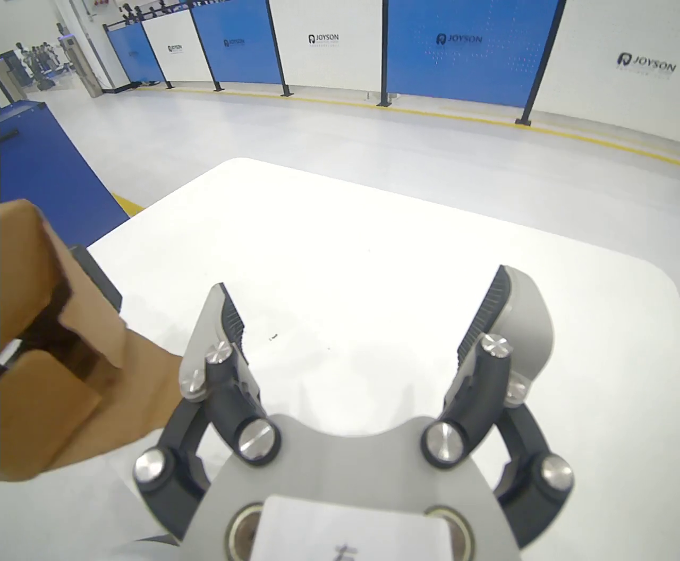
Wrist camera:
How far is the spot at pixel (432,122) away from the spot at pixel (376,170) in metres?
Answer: 1.10
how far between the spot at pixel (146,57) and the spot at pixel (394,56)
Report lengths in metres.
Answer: 4.25
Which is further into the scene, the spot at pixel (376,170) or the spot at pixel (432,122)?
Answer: spot at pixel (432,122)
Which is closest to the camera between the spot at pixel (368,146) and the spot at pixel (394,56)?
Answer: spot at pixel (368,146)
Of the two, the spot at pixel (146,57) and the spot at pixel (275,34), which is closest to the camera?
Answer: spot at pixel (275,34)
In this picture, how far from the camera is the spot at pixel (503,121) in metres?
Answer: 2.50
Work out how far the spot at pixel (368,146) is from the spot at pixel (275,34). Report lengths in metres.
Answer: 2.24
